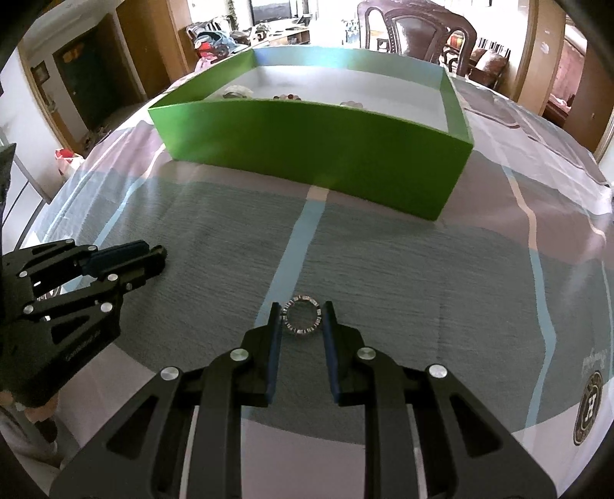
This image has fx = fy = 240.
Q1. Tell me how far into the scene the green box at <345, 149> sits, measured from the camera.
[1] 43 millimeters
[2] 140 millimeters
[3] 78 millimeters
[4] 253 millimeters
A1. 2

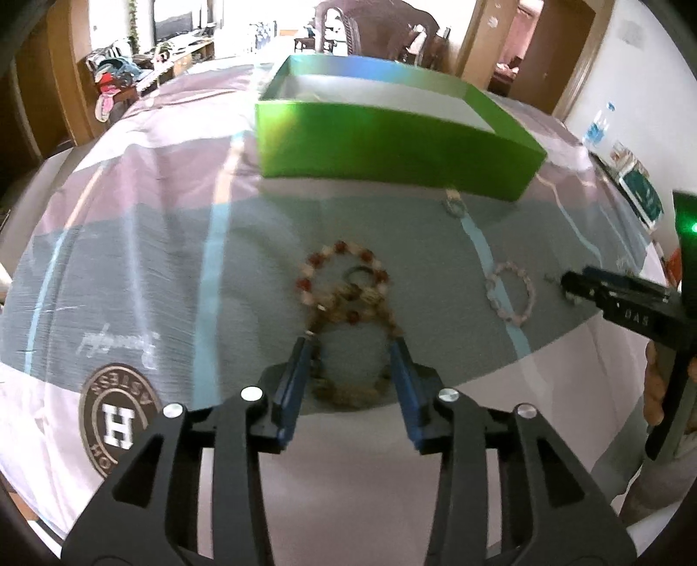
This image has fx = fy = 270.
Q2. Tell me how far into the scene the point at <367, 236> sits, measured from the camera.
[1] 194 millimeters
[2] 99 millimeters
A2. 1

